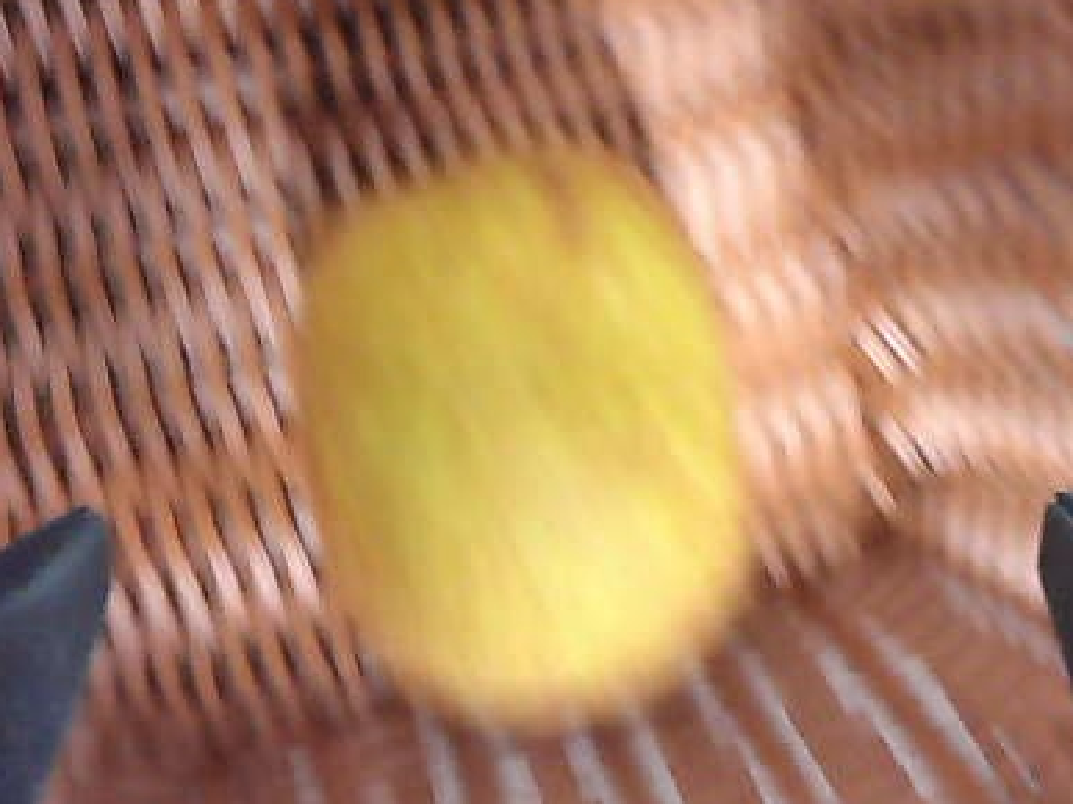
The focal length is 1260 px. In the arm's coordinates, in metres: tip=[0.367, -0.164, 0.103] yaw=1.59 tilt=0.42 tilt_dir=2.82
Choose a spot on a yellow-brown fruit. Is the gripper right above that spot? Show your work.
Yellow-brown fruit: at (519, 431)
Where the gripper would land: (561, 497)
Gap right in the image ≈ -0.005 m
Gap up in the image ≈ 0.008 m
Image right, in the arm's axes = (cos(yaw), sin(yaw)) = (cos(1.59), sin(1.59)) = (-0.019, 1.000)
Image up, in the arm's axes = (-sin(yaw), cos(yaw)) = (-1.000, -0.019)
Move = gap right × image right + gap up × image up = -0.005 × (-0.019, 1.000) + 0.008 × (-1.000, -0.019) = (-0.008, -0.005) m
Target = tip + move = (0.367, -0.164) + (-0.008, -0.005) = (0.359, -0.169) m
Length of the move = √((-0.008)² + (-0.005)²) = 0.009 m
Lined up (within 0.02 m)? 0.009 < 0.02, so yes
